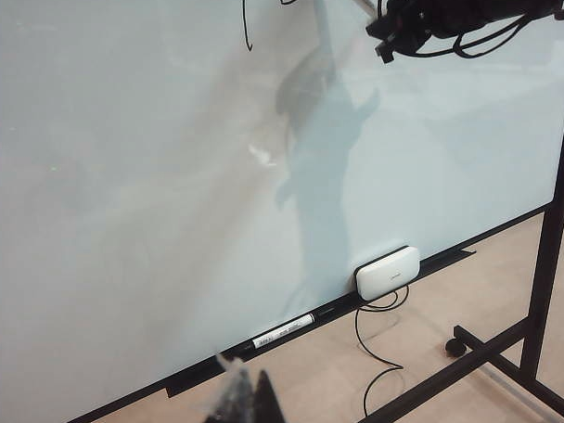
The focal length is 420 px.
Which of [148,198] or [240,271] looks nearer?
[148,198]

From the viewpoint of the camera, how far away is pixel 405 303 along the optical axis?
167.7cm

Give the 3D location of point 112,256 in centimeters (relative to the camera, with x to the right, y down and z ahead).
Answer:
(-20.8, 5.5, 52.4)

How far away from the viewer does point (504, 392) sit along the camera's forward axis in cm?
125.8

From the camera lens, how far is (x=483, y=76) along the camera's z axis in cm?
70.1

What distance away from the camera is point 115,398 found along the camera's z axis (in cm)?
59.2

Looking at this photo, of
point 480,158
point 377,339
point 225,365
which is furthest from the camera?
point 377,339

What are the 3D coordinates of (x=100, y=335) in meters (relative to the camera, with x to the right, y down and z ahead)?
(-0.234, 0.160, 0.551)

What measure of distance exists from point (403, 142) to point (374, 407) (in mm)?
940

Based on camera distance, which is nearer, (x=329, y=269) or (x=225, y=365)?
(x=225, y=365)

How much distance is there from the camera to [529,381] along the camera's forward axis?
116.7 cm

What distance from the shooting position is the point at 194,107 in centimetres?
50.7

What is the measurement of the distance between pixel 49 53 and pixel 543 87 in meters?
0.80

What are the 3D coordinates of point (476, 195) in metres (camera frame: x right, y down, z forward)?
(0.369, -0.031, 0.795)

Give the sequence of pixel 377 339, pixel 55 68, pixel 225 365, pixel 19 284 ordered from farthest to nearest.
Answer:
1. pixel 377 339
2. pixel 225 365
3. pixel 19 284
4. pixel 55 68

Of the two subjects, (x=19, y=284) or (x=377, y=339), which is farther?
(x=377, y=339)

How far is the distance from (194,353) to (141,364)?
74 mm

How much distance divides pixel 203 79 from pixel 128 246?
0.22 meters

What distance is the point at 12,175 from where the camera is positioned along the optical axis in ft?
1.47

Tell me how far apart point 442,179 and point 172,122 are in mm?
481

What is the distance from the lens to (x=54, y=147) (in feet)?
1.50

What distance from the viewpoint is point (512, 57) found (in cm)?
71.6

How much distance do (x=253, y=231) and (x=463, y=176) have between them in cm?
41.3
